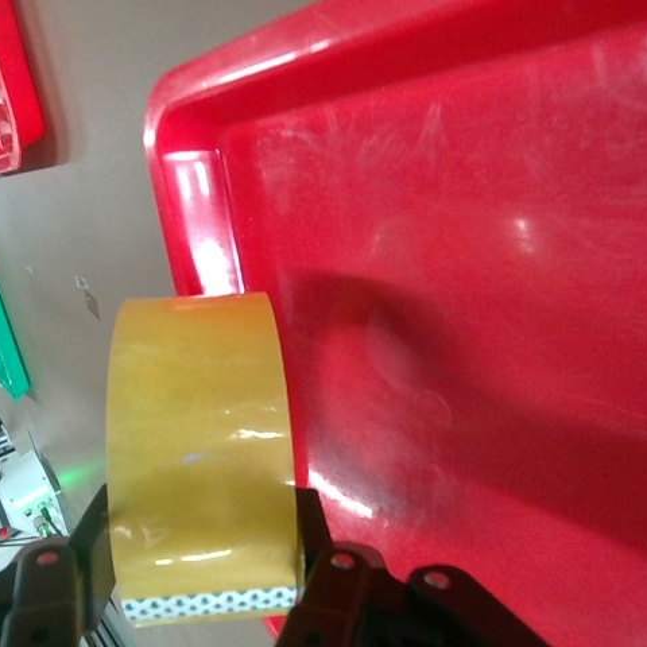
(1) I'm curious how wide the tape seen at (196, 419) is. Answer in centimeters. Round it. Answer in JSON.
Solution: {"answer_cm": 5}
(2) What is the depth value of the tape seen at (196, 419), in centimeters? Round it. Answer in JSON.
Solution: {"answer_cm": 14}
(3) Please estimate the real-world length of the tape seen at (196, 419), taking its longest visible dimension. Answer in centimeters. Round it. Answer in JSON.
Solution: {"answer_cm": 9}
